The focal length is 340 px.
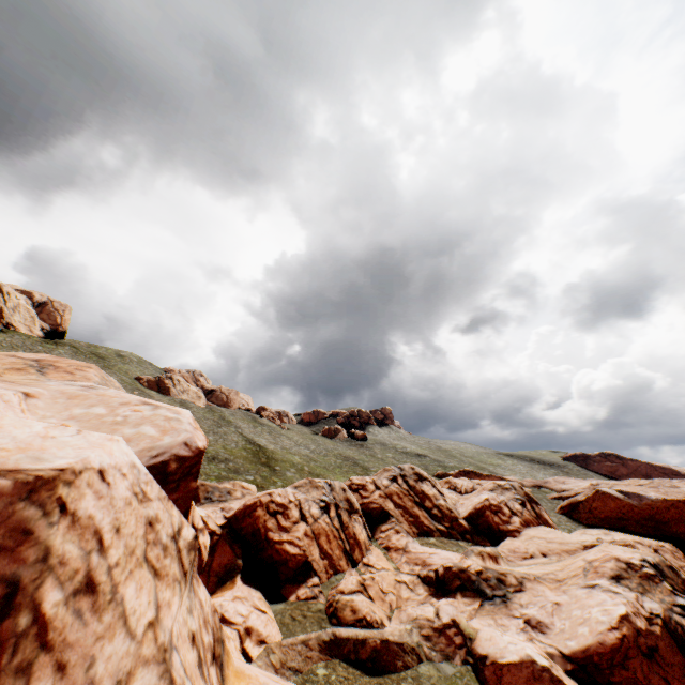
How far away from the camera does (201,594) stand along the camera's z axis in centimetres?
1134

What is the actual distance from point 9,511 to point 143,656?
384cm

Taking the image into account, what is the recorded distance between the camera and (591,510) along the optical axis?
5300cm

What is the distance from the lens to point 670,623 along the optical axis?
70.5 feet

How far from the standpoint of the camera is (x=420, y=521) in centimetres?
4225

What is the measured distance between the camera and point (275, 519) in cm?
3048

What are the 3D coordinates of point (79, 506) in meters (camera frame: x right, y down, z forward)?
(-5.06, 3.16, 6.60)

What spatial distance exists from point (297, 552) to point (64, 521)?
2652 centimetres

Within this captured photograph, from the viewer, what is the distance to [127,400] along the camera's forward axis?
51.0 feet

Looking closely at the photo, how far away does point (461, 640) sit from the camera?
75.5 ft

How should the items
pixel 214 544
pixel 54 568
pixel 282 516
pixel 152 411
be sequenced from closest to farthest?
pixel 54 568
pixel 152 411
pixel 214 544
pixel 282 516

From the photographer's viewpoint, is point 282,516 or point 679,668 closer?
point 679,668

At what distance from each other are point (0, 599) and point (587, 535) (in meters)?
54.1

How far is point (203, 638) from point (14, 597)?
22.9ft

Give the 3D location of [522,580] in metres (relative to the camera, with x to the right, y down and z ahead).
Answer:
(15.16, 20.01, 28.78)

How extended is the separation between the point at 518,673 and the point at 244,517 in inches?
846

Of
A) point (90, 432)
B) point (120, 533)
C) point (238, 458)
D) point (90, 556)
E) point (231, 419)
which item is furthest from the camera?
point (231, 419)

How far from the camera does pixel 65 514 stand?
6.31 meters

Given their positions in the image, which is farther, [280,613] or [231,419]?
[231,419]

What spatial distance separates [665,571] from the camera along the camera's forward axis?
26328 mm

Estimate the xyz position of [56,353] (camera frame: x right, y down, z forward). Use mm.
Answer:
(-63009, 2473, 75375)

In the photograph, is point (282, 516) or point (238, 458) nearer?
point (282, 516)

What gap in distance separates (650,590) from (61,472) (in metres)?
35.3
